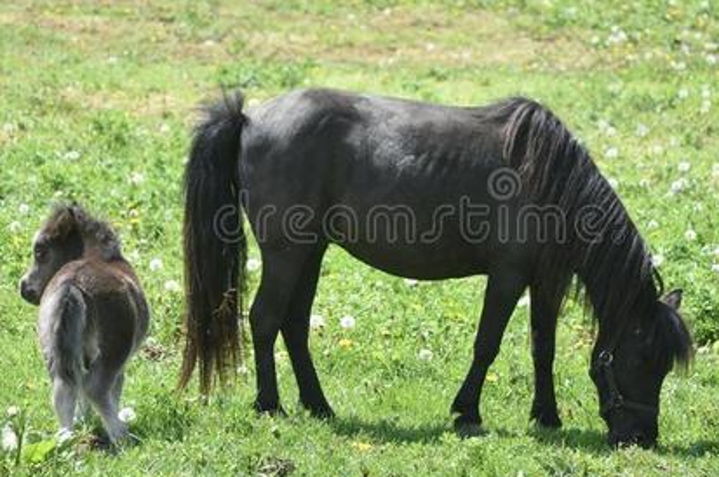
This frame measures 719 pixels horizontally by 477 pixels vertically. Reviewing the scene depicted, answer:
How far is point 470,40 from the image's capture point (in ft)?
142

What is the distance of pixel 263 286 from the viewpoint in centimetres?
1946

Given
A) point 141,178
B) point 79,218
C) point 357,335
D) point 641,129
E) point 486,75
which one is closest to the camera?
point 79,218

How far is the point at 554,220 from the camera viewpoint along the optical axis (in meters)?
19.0

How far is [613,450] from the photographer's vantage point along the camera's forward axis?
18048 mm

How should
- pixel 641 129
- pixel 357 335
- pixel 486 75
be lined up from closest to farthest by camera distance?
pixel 357 335
pixel 641 129
pixel 486 75

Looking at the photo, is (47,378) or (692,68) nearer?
(47,378)

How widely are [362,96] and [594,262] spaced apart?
2125mm

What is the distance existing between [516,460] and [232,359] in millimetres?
3241

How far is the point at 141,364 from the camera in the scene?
20.9m

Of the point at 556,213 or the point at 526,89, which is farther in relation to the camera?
the point at 526,89

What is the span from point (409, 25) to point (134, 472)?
2934 centimetres

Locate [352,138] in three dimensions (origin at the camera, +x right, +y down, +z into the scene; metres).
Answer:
(-0.05, -0.66, 19.45)

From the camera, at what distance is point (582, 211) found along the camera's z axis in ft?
62.0

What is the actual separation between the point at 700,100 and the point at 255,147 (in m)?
17.7

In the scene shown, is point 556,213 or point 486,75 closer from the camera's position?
point 556,213

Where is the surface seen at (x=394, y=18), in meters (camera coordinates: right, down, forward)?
(0.53, -3.38, 45.03)

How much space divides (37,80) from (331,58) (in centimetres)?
574

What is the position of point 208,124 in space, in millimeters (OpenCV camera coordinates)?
(-1004, -756, 19471)

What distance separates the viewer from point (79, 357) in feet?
54.2

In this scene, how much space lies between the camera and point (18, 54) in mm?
40016

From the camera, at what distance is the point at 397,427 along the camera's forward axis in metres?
18.9

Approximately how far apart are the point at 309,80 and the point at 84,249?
20432mm
